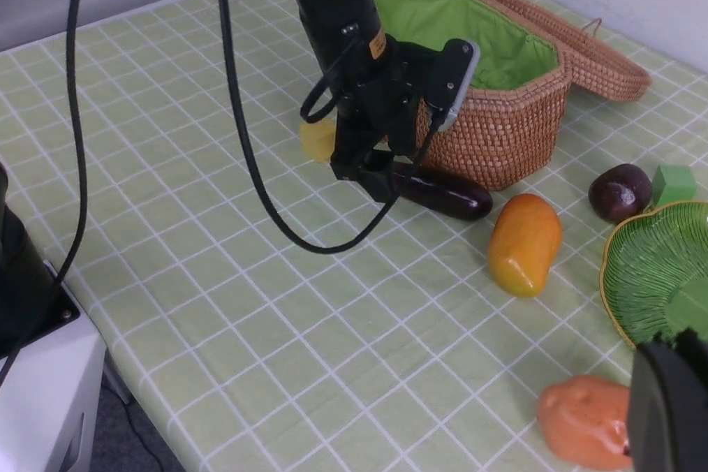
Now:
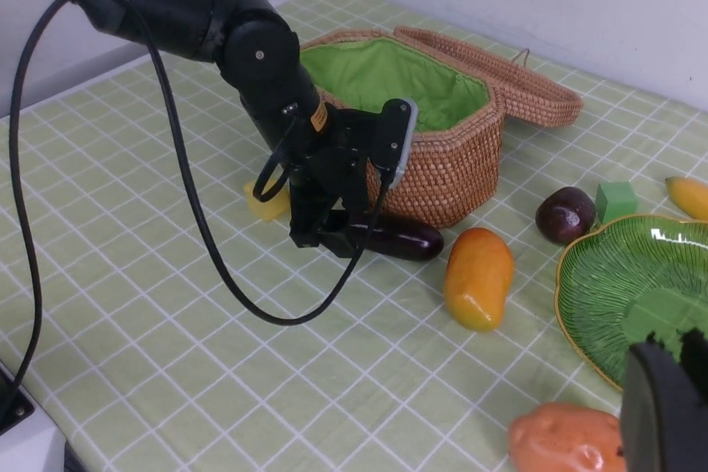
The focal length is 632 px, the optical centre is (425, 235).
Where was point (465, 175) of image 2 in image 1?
[522, 139]
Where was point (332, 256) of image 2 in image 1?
[374, 201]
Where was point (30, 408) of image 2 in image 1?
[76, 313]
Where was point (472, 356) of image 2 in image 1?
[508, 320]
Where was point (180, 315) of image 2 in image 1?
[227, 243]
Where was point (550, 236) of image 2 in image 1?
[601, 212]
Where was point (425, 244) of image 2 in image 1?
[474, 203]
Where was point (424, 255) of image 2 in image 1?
[472, 215]
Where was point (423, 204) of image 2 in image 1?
[476, 163]
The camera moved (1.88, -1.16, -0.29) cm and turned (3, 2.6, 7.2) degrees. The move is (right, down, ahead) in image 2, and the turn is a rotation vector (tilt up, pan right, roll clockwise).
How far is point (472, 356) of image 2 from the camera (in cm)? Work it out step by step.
In image 1: (508, 320)
Lens distortion: small
Corrected for the turn = (508, 320) rotated by (-3, -2.6, -7.2) degrees = (492, 344)
Parallax in x = 492 - 472 = 20 px
Pixels from centre = 492 - 425 = 67 px
Depth = (focal length * move right - pixels from centre * move ahead) / parallax = (632 * 1.88 - 67 * (-0.29)) / 20 = (1188.16 - (-19.43)) / 20 = 1207.59 / 20 = 60.4 cm
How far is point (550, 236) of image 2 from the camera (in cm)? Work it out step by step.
In image 1: (601, 212)
Lens distortion: small
Corrected for the turn = (601, 212) rotated by (-3, -2.6, -7.2) degrees = (568, 225)
Parallax in x = 568 - 550 = 18 px
Pixels from centre = 568 - 425 = 143 px
Depth = (focal length * move right - pixels from centre * move ahead) / parallax = (632 * 1.88 - 143 * (-0.29)) / 18 = (1188.16 - (-41.47)) / 18 = 1229.63 / 18 = 68.3 cm
